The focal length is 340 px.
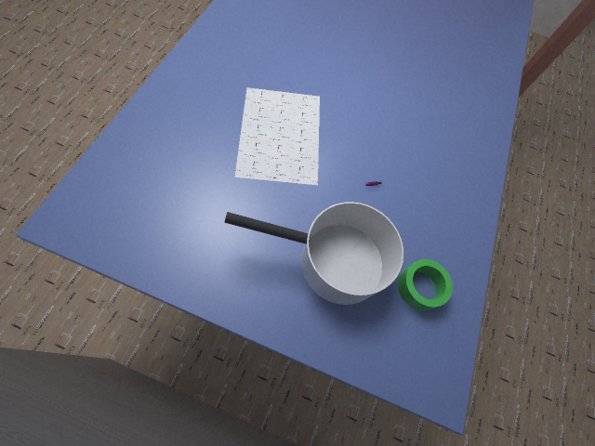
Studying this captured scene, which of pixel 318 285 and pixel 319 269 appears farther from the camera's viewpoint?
pixel 319 269

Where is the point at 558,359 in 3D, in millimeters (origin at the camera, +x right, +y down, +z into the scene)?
(1313, 686, 1734)

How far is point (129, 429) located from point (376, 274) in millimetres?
595

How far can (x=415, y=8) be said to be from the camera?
3.985 feet

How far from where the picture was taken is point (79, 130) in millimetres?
1936

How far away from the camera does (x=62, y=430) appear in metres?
0.52

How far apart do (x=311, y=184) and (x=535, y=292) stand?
5.474 feet

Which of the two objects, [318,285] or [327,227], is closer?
[318,285]

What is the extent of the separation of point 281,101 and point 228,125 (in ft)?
0.56

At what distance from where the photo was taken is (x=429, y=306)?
28.93 inches

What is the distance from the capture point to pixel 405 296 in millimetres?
767

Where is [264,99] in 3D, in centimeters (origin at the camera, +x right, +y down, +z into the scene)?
(-9.3, -34.7, 96.9)

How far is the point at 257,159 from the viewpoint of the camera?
2.913 feet

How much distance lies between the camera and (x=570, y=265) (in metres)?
1.96

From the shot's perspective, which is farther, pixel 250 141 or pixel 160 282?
pixel 250 141

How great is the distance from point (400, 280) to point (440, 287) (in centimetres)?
9.1

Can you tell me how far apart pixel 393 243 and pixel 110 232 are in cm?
62.6

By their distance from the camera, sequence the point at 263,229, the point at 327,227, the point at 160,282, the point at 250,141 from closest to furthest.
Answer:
the point at 263,229, the point at 160,282, the point at 327,227, the point at 250,141

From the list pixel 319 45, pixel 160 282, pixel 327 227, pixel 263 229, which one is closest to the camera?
pixel 263 229

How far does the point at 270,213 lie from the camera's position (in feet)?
2.73

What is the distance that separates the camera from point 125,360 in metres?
1.51

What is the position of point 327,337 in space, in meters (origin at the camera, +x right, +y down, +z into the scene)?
(0.064, 0.244, 0.731)

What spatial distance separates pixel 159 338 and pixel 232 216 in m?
1.16
